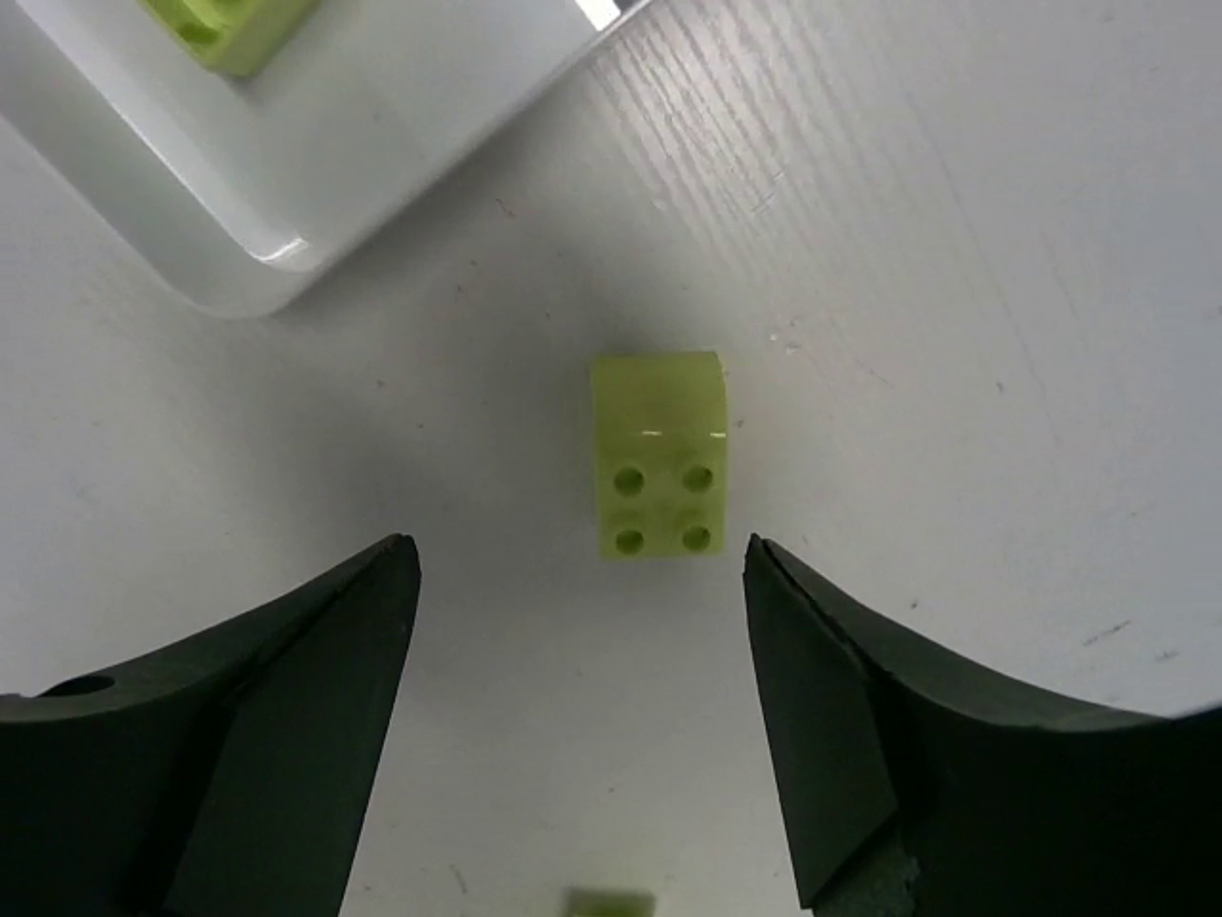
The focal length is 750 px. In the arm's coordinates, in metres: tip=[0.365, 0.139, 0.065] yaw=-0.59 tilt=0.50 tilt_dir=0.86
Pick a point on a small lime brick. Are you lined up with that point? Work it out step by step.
Small lime brick: pixel (659, 402)
Going straight down, the gripper lands at: (575, 459)
Error right in the image ≈ 0.020 m
Error up in the image ≈ 0.021 m
Image right, in the arm's axes = (cos(yaw), sin(yaw)) = (cos(-0.59), sin(-0.59)) = (0.831, -0.556)
Image up, in the arm's axes = (-sin(yaw), cos(yaw)) = (0.556, 0.831)
Move = error right × image right + error up × image up = 0.020 × (0.831, -0.556) + 0.021 × (0.556, 0.831) = (0.028, 0.006) m
Target = tip + move = (0.365, 0.139) + (0.028, 0.006) = (0.393, 0.145) m
Length of the move = √(0.028² + 0.006²) = 0.029 m
Lined up (within 0.02 m)? 0.029 ≥ 0.02, so no
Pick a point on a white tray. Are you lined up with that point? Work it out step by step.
White tray: pixel (243, 186)
Going straight down, the gripper lands at: (575, 459)
Error right in the image ≈ -0.072 m
Error up in the image ≈ 0.068 m
Image right, in the arm's axes = (cos(yaw), sin(yaw)) = (cos(-0.59), sin(-0.59)) = (0.831, -0.556)
Image up, in the arm's axes = (-sin(yaw), cos(yaw)) = (0.556, 0.831)
Move = error right × image right + error up × image up = -0.072 × (0.831, -0.556) + 0.068 × (0.556, 0.831) = (-0.022, 0.097) m
Target = tip + move = (0.365, 0.139) + (-0.022, 0.097) = (0.343, 0.236) m
Length of the move = √((-0.022)² + 0.097²) = 0.099 m
Lined up (within 0.02 m)? 0.099 ≥ 0.02, so no
